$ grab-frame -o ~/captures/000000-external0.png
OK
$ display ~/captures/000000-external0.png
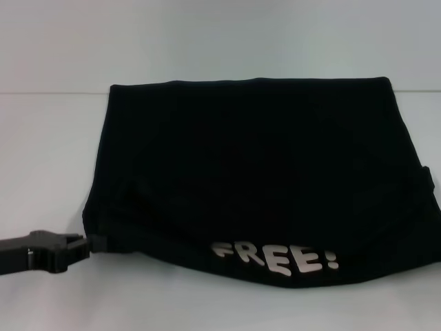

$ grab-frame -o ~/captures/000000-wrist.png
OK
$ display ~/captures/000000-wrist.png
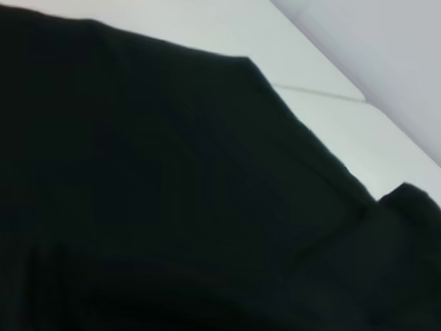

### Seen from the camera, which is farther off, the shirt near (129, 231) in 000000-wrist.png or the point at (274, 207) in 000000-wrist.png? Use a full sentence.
Of the shirt near (129, 231) in 000000-wrist.png and the point at (274, 207) in 000000-wrist.png, the more remote from the camera is the point at (274, 207) in 000000-wrist.png.

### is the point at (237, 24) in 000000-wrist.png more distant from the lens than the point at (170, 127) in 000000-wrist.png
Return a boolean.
true

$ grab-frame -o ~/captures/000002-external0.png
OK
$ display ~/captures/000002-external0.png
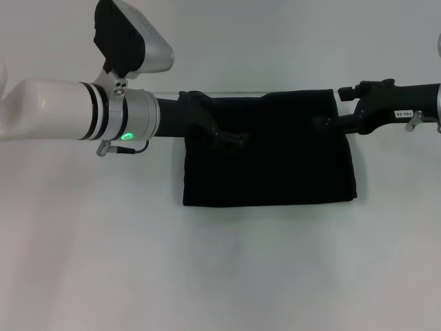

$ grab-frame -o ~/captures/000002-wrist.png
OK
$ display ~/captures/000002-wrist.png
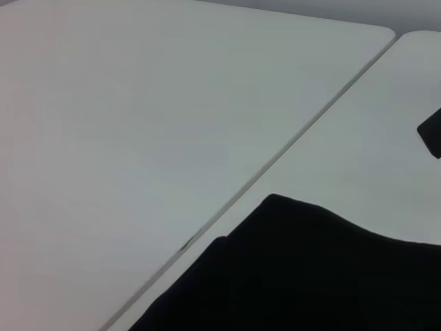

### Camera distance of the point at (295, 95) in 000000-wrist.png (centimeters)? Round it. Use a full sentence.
From where the picture was taken, the point at (295, 95) in 000000-wrist.png is about 77 cm away.

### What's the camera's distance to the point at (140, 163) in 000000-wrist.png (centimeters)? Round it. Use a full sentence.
The point at (140, 163) in 000000-wrist.png has a depth from the camera of 42 cm.

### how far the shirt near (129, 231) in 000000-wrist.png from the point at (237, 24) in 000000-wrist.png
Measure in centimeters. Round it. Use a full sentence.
A string stretched from the shirt near (129, 231) in 000000-wrist.png to the point at (237, 24) in 000000-wrist.png would measure 55 cm.

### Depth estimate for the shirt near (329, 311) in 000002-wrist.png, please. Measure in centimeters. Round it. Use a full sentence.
The camera is separated from the shirt near (329, 311) in 000002-wrist.png by 36 cm.

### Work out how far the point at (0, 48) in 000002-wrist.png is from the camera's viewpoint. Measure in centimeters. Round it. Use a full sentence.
Measured from the camera, the point at (0, 48) in 000002-wrist.png is 79 cm away.

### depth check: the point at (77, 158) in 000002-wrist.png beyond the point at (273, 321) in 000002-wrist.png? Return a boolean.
true

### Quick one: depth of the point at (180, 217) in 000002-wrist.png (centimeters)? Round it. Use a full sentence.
From the lens, the point at (180, 217) in 000002-wrist.png is about 47 cm away.

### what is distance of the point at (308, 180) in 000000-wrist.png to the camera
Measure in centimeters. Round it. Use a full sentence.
Measured from the camera, the point at (308, 180) in 000000-wrist.png is 54 cm away.

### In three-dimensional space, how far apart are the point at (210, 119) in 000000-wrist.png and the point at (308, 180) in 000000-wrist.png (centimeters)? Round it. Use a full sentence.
The distance of the point at (210, 119) in 000000-wrist.png from the point at (308, 180) in 000000-wrist.png is about 10 cm.

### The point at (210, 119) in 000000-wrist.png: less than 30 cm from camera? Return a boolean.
false

